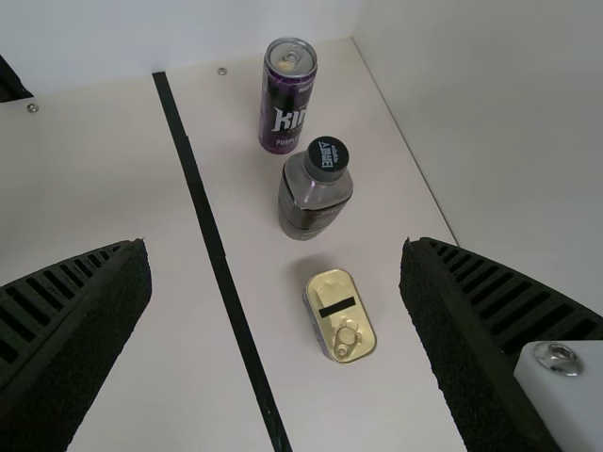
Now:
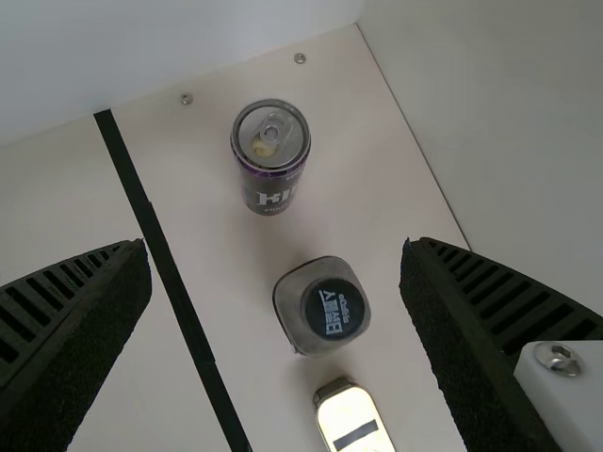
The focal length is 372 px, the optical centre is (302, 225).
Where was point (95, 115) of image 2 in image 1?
[153, 74]
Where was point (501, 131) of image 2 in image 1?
[448, 86]
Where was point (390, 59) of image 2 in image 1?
[374, 58]
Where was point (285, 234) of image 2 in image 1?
hidden
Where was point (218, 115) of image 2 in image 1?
[244, 84]
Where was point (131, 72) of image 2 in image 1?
[188, 41]
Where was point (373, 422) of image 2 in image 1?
[352, 298]
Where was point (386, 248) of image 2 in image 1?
[368, 188]
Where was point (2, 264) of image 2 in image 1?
[67, 167]
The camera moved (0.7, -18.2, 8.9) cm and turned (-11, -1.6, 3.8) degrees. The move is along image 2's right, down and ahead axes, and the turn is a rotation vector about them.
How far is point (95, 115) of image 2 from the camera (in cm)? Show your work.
Same point in image 1: (153, 74)
Lens distortion: small
Corrected for the turn = (153, 74) rotated by (11, 1.6, -3.8) degrees = (137, -4)
Parallax in y = -4 − 115 = -119 px
Pixels from centre = -4 − 225 = -229 px
Depth = (focal length × move down − pixels from centre × move ahead) / parallax = (372 × (-18.2) − (-229) × 8.9) / (-119) = (-6770.4 − (-2038.1)) / (-119) = -4732.3 / (-119) = 39.8 cm
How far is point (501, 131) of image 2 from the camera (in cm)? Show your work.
Same point in image 1: (448, 86)
Lens distortion: small
Corrected for the turn = (448, 86) rotated by (11, 1.6, -3.8) degrees = (463, -17)
Parallax in y = -17 − 131 = -148 px
Pixels from centre = -17 − 225 = -242 px
Depth = (focal length × move down − pixels from centre × move ahead) / parallax = (372 × (-18.2) − (-242) × 8.9) / (-148) = (-6770.4 − (-2153.8)) / (-148) = -4616.6 / (-148) = 31.2 cm
